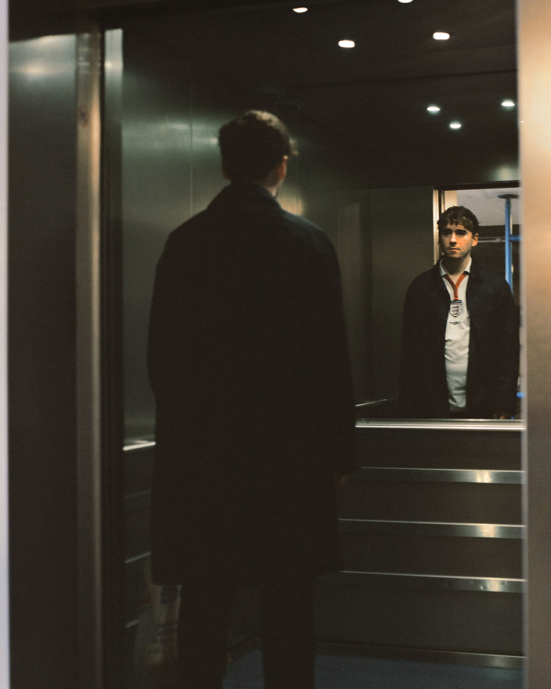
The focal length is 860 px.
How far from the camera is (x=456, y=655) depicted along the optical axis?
2.86 m

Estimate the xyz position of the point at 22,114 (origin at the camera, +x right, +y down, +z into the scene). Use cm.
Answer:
(-85, -77, 287)

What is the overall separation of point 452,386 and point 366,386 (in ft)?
0.91

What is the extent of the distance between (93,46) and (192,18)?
0.37 metres

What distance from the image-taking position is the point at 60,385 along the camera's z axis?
9.94ft

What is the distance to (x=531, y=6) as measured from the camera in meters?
2.47

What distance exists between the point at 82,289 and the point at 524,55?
5.37 ft

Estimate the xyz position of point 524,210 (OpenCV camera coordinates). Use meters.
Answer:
(0.71, -0.38, 2.47)

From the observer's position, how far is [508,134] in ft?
8.78

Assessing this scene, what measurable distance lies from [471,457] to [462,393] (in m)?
0.22

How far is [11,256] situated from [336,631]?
1.65 meters

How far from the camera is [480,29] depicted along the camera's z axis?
8.99 feet

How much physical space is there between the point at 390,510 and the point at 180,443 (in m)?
0.73

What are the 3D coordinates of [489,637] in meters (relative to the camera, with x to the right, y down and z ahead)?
(0.70, 0.96, 2.86)

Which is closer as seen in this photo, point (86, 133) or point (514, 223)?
point (514, 223)

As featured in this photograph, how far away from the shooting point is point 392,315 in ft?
9.38

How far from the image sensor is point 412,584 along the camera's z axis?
2.89 m

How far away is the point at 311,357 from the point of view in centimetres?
277

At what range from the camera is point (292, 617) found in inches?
111
